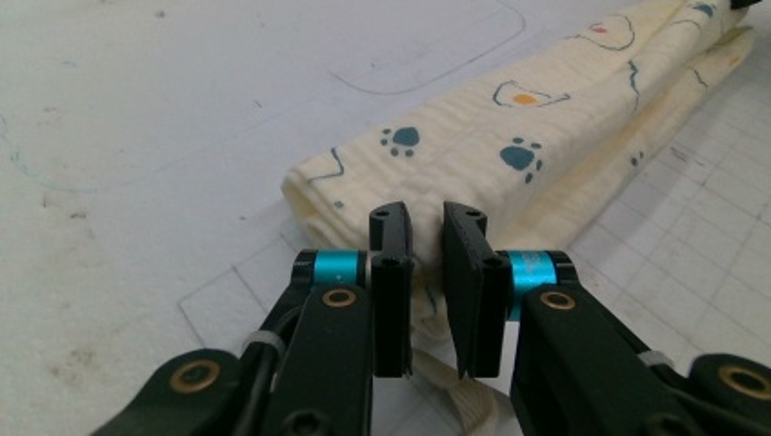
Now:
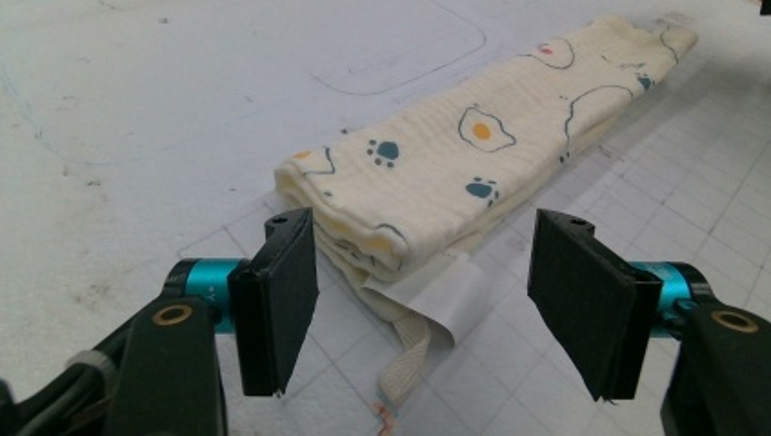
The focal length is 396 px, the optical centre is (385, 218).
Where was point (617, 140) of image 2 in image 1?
[691, 139]
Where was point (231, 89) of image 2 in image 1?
[238, 93]
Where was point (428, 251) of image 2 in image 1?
hidden
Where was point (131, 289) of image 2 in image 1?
[121, 355]
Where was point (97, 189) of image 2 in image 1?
[81, 223]
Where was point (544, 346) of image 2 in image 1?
hidden
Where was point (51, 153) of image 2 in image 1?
[29, 179]
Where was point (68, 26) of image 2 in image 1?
[52, 24]
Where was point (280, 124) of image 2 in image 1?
[296, 133]
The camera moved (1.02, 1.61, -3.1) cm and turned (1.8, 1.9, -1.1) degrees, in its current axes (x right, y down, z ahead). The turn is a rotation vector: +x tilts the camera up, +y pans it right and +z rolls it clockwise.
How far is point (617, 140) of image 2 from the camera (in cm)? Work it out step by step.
Match in image 1: (691, 139)
Lens distortion: small
Corrected for the turn = (691, 139) rotated by (-1.8, -1.9, 1.1) degrees = (670, 159)
Shift in x = 670 - 617 = 53 px
Pixels from centre = 670 - 385 = 285 px
Depth = (focal length * move right - pixels from centre * move ahead) / shift = (396 * 1.02 - 285 * (-3.1)) / 53 = (403.92 - (-883.5)) / 53 = 1287.42 / 53 = 24.3 cm
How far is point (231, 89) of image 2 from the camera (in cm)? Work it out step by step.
Match in image 1: (238, 93)
Lens distortion: small
Corrected for the turn = (238, 93) rotated by (-1.8, -1.9, 1.1) degrees = (227, 102)
Shift in y = 102 - 89 = 13 px
Pixels from centre = 102 - 218 = -116 px
Depth = (focal length * move down - pixels from centre * move ahead) / shift = (396 * 1.61 - (-116) * (-3.1)) / 13 = (637.56 - 359.6) / 13 = 277.96 / 13 = 21.4 cm
